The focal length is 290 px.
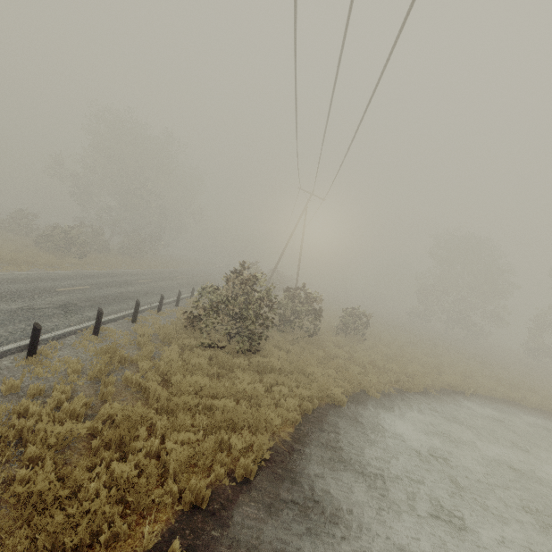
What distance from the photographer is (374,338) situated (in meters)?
24.3

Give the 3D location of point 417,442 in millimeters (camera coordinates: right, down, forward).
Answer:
(4624, 5452, 9300)

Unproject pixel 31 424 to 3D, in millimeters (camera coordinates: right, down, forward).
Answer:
(-4435, 2710, 5180)

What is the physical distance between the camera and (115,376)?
26.2ft

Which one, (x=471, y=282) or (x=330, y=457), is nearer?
(x=330, y=457)

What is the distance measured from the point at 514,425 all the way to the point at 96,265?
30.2 metres

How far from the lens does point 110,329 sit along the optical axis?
10.9m

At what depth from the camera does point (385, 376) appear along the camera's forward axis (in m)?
13.9

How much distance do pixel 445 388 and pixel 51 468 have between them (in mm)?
17370

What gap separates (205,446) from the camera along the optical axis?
224 inches

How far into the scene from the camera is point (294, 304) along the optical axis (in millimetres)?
17226

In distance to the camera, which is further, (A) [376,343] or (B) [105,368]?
(A) [376,343]

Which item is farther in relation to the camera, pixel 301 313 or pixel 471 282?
pixel 471 282

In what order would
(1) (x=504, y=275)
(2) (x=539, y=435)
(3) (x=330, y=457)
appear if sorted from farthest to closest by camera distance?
(1) (x=504, y=275)
(2) (x=539, y=435)
(3) (x=330, y=457)

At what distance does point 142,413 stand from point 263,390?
382 centimetres

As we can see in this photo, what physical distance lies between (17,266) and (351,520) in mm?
21513

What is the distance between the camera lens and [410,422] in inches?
415

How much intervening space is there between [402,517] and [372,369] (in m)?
8.63

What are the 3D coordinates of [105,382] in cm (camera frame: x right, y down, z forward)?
(-433, 273, 727)

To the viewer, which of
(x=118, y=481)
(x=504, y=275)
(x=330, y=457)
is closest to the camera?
(x=118, y=481)
